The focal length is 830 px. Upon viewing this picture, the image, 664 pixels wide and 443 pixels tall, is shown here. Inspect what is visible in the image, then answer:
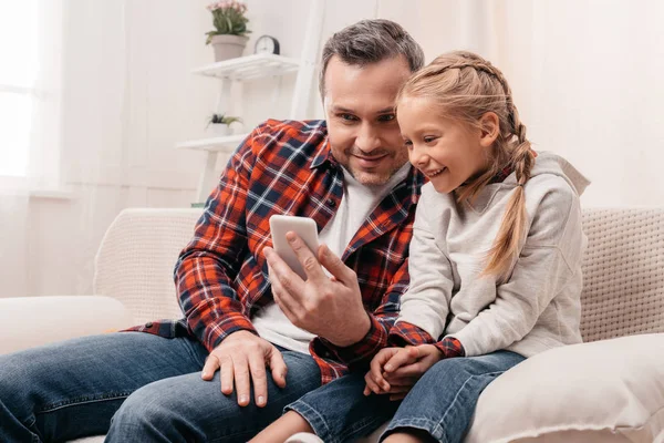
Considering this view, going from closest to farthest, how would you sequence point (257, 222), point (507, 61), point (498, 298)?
point (498, 298), point (257, 222), point (507, 61)

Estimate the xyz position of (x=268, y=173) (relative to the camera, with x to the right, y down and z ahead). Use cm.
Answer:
(-11, -9, 146)

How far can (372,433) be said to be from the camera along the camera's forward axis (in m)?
1.14

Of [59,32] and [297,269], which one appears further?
[59,32]

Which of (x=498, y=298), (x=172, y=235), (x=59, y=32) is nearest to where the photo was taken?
(x=498, y=298)

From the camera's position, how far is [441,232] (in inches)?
50.5

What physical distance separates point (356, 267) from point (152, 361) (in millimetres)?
361

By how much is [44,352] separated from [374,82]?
0.67 m

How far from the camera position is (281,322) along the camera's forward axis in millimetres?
1362

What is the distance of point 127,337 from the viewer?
1.34m

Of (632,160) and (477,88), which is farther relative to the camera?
(632,160)

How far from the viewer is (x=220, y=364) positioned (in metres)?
1.16

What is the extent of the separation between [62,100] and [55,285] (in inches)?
27.2

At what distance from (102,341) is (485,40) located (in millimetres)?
1553

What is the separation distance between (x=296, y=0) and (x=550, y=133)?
62.1 inches

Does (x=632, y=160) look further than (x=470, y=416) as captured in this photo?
Yes

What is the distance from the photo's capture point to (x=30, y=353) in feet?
4.09

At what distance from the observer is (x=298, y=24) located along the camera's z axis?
344 cm

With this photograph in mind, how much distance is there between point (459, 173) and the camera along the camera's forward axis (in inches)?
48.9

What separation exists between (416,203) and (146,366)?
52 centimetres

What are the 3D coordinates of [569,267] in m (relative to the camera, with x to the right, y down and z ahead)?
(0.35, 0.07, 1.21)

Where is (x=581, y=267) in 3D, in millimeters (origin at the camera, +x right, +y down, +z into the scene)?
(427, 79, 1412)

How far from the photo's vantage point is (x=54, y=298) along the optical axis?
1.64m
